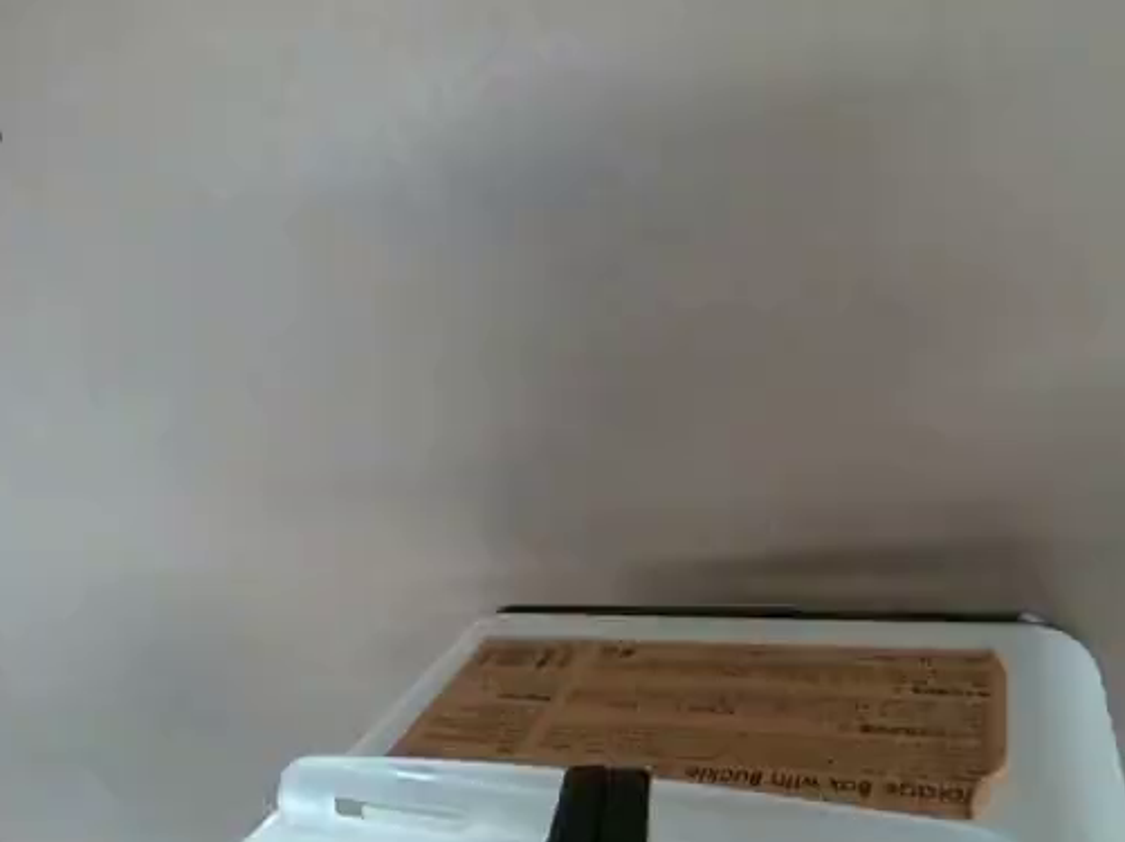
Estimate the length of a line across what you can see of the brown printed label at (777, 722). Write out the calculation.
Real size ≈ 14.7 cm
Endpoints: (435, 701), (1004, 737)
Apparent size = √((1004 − 435)² + (737 − 701)²) = 570 px
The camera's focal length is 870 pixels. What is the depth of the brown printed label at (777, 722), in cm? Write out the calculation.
Distance = focal length × real size ÷ apparent size = 870 × 14.7 ÷ 570 = 22.4 cm
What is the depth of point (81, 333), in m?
0.31
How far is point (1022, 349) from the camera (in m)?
0.21
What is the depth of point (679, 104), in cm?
20.6
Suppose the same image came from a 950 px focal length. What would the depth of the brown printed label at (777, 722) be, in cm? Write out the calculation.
Distance = focal length × real size ÷ apparent size = 950 × 14.7 ÷ 570 = 24.5 cm
